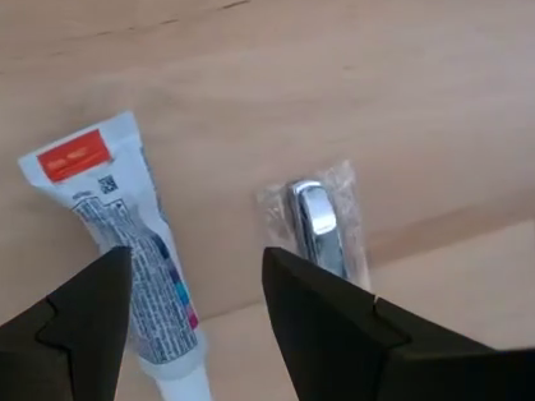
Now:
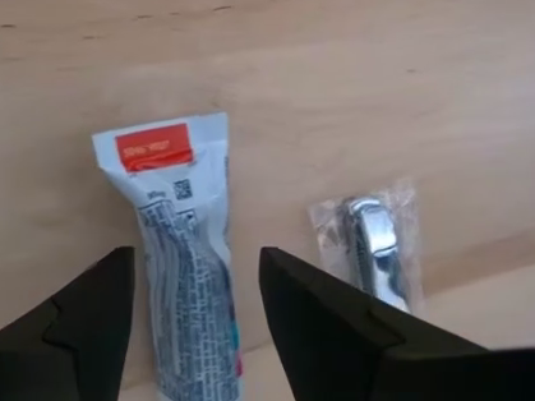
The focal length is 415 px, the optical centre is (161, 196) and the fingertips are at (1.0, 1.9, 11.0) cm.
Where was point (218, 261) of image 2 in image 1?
[153, 237]
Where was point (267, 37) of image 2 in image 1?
[210, 44]
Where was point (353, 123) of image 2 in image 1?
[292, 114]
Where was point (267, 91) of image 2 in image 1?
[212, 90]
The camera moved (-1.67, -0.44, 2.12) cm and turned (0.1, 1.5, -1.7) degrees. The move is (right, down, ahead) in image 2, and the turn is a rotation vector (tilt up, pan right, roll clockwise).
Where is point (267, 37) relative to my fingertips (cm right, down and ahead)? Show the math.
Match in image 1: (210, 44)
Lens distortion: small
With the camera's turn undone = (210, 44) rotated by (-0.1, -1.5, 1.7) degrees = (203, 47)
Shift in x = 203 - 267 = -64 px
Pixels from centre = 203 - 161 = 42 px
Depth = (focal length * move right - pixels from centre * move ahead) / shift = (415 * (-1.67) - 42 * 2.12) / (-64) = (-693.05 - 89.04) / (-64) = -782.09 / (-64) = 12.2 cm
Right of the camera = (x - centre x) * depth / focal length = (267 - 161) * 12.2 / 415 = 3.1 cm
Down from the camera = (y - centre y) * depth / focal length = (37 - 196) * 12.2 / 415 = -4.7 cm
Offset = (right, down, depth) - fingertips = (3.1, -4.7, 12.2) - (1.0, 1.9, 11.0) = (2.1, -6.6, 1.2) cm
Is that point where the fingertips would close? no
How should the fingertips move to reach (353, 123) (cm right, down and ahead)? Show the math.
Match in image 1: (292, 114)
Lens distortion: small
With the camera's turn undone = (292, 114) rotated by (-0.1, -1.5, 1.7) degrees = (282, 119)
Shift in x = 282 - 353 = -71 px
Pixels from centre = 282 - 161 = 121 px
Depth = (focal length * move right - pixels from centre * move ahead) / shift = (415 * (-1.67) - 121 * 2.12) / (-71) = (-693.05 - 256.52) / (-71) = -949.57 / (-71) = 13.4 cm
Right of the camera = (x - centre x) * depth / focal length = (353 - 161) * 13.4 / 415 = 6.2 cm
Down from the camera = (y - centre y) * depth / focal length = (123 - 196) * 13.4 / 415 = -2.4 cm
Offset = (right, down, depth) - fingertips = (6.2, -2.4, 13.4) - (1.0, 1.9, 11.0) = (5.2, -4.3, 2.4) cm
Is that point where the fingertips would close? no
